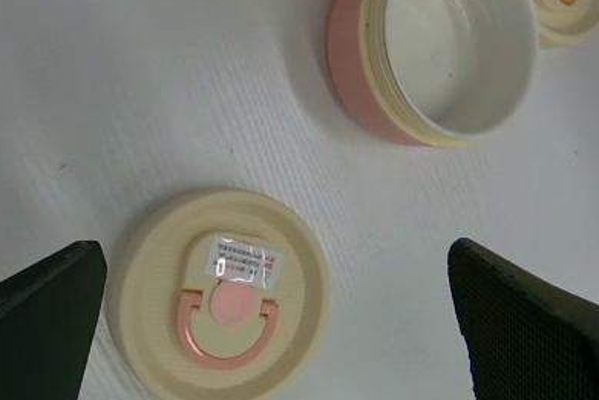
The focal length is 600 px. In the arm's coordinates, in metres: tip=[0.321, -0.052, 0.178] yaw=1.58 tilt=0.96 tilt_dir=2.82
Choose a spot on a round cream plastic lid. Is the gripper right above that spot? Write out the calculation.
Round cream plastic lid: pixel (219, 288)
Spot straight below the gripper: (140, 225)
Gap right in the image ≈ 0.039 m
Gap up in the image ≈ -0.032 m
Image right, in the arm's axes = (cos(yaw), sin(yaw)) = (cos(1.58), sin(1.58)) = (-0.009, 1.000)
Image up, in the arm's axes = (-sin(yaw), cos(yaw)) = (-1.000, -0.009)
Move = gap right × image right + gap up × image up = 0.039 × (-0.009, 1.000) + (-0.032) × (-1.000, -0.009) = (0.032, 0.039) m
Goal = tip + move = (0.321, -0.052) + (0.032, 0.039) = (0.353, -0.013) m
Length of the move = √(0.032² + 0.039²) = 0.050 m
Lined up (within 0.02 m)? 0.050 ≥ 0.02, so no
